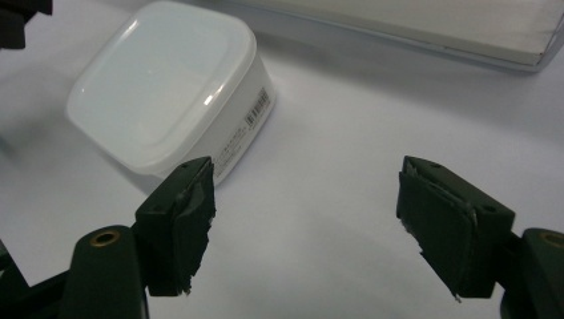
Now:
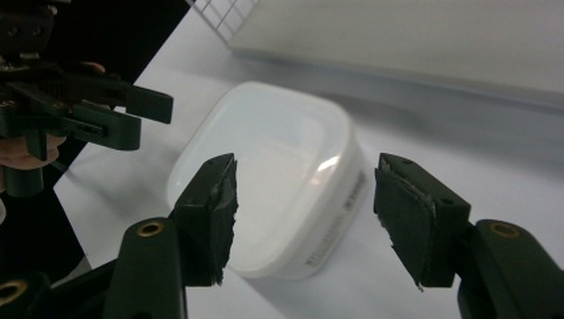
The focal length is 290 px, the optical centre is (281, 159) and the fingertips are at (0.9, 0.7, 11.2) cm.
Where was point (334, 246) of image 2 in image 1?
[238, 158]
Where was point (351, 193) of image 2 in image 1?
[253, 108]
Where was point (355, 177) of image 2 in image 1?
[256, 93]
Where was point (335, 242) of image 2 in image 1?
[239, 155]
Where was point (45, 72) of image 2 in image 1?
out of view
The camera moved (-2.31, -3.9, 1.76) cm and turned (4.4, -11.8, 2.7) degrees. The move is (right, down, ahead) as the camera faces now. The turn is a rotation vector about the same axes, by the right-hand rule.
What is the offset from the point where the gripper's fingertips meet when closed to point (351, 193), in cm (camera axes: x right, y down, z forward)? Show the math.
In image 1: (253, 108)
Lens distortion: small
Corrected for the turn = (253, 108) rotated by (-4.4, 11.8, -2.7) degrees = (311, 131)
Parallax in y = 131 - 193 = -62 px
Pixels from centre = 131 - 159 = -28 px
Depth = (focal length * move down - pixels from centre * move ahead) / parallax = (290 * (-3.9) - (-28) * 1.76) / (-62) = (-1131 - (-49.28)) / (-62) = -1081.72 / (-62) = 17.4 cm
Right of the camera = (x - centre x) * depth / focal length = (351 - 281) * 17.4 / 290 = 4.2 cm
Down from the camera = (y - centre y) * depth / focal length = (193 - 159) * 17.4 / 290 = 2.0 cm
Offset = (right, down, depth) - fingertips = (4.2, 2.0, 17.4) - (0.9, 0.7, 11.2) = (3.3, 1.3, 6.2) cm
Between the fingers? no
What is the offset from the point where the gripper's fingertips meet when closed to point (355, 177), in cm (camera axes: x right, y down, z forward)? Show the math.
In image 1: (256, 93)
Lens distortion: small
Corrected for the turn = (256, 93) rotated by (-4.4, 11.8, -2.7) degrees = (313, 116)
Parallax in y = 116 - 177 = -61 px
Pixels from centre = 116 - 159 = -43 px
Depth = (focal length * move down - pixels from centre * move ahead) / parallax = (290 * (-3.9) - (-43) * 1.76) / (-61) = (-1131 - (-75.68)) / (-61) = -1055.32 / (-61) = 17.3 cm
Right of the camera = (x - centre x) * depth / focal length = (355 - 281) * 17.3 / 290 = 4.4 cm
Down from the camera = (y - centre y) * depth / focal length = (177 - 159) * 17.3 / 290 = 1.1 cm
Offset = (right, down, depth) - fingertips = (4.4, 1.1, 17.3) - (0.9, 0.7, 11.2) = (3.5, 0.4, 6.1) cm
Between the fingers? no
